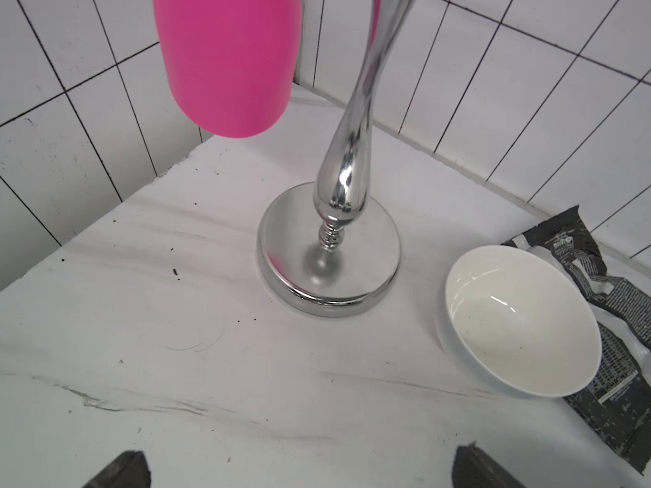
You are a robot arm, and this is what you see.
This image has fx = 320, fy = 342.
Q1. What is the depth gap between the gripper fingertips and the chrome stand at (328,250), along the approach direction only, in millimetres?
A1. Roughly 228 mm.

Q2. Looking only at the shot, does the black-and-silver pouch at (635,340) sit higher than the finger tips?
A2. Yes.

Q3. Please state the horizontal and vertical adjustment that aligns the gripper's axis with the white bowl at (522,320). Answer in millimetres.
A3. Right 205 mm, then down 72 mm.

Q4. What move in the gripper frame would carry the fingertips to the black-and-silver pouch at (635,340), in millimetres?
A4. Right 313 mm, then down 90 mm, then forward 175 mm.

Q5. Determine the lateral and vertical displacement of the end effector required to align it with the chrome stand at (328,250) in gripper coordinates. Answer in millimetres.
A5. Right 37 mm, then down 29 mm.

